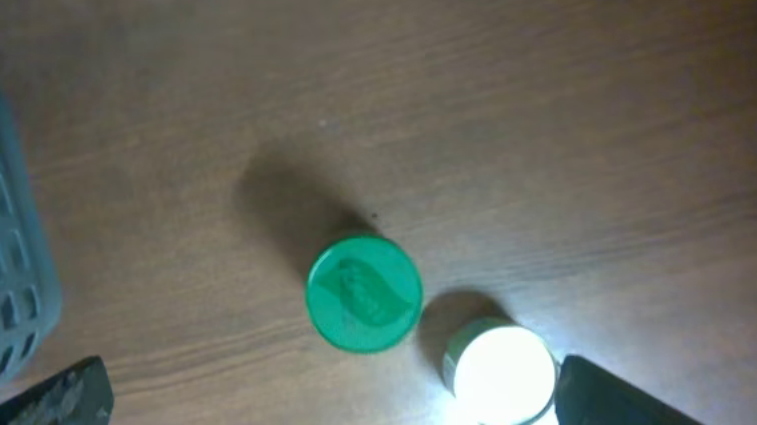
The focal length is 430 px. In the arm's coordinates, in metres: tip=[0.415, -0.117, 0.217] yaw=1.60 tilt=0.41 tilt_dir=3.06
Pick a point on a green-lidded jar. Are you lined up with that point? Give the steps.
Green-lidded jar: at (364, 284)
Spot straight below the gripper: (324, 278)
Error right in the picture ~ 0.023 m
Error up in the picture ~ -0.004 m
Picture right, in the arm's axes = (cos(yaw), sin(yaw)) = (cos(1.60), sin(1.60)) = (-0.029, 1.000)
Picture up, in the arm's axes = (-sin(yaw), cos(yaw)) = (-1.000, -0.029)
Move = error right * picture right + error up * picture up = 0.023 * (-0.029, 1.000) + (-0.004) * (-1.000, -0.029) = (0.003, 0.023) m
New position = tip + move = (0.415, -0.117) + (0.003, 0.023) = (0.418, -0.094) m
Length of the move = sqrt(0.003**2 + 0.023**2) = 0.023 m
Lined up (within 0.02 m)? 0.023 >= 0.02, so no
